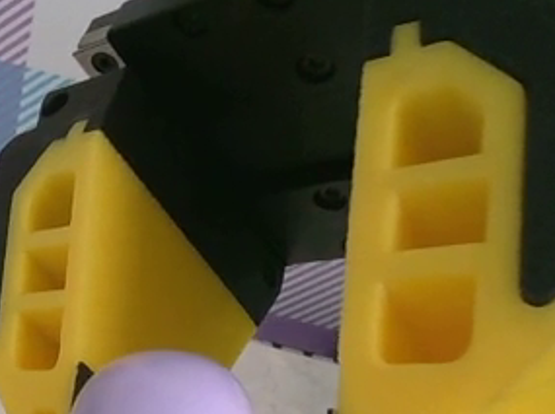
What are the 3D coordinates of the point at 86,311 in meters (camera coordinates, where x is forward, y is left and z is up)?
(0.112, 0.029, -0.016)

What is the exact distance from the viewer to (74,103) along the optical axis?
135mm

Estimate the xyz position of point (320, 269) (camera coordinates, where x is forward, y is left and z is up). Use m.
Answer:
(0.734, -0.039, -0.060)

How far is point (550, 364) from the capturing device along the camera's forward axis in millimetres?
80

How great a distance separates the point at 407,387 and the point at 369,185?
0.03 m

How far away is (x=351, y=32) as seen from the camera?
128 mm

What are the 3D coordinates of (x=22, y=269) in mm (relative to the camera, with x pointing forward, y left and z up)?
(122, 42, -10)

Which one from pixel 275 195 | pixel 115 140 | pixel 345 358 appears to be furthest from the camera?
pixel 275 195

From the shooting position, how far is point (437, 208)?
94 millimetres

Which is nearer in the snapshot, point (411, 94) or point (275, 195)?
point (411, 94)

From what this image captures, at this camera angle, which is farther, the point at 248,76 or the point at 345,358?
the point at 248,76

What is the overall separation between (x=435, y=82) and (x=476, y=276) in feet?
0.08

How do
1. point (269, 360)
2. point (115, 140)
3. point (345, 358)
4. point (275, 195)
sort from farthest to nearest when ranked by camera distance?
point (269, 360) → point (275, 195) → point (115, 140) → point (345, 358)

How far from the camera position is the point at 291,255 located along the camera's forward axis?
17.3cm

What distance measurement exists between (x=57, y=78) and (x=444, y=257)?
609 mm

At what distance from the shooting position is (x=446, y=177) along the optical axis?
92 millimetres

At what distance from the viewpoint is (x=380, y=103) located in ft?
0.33

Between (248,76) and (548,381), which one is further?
(248,76)

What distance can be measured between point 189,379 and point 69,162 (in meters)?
0.07

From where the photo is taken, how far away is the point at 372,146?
99 mm

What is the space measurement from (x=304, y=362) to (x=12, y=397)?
0.57 meters

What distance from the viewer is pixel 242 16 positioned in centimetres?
13.0
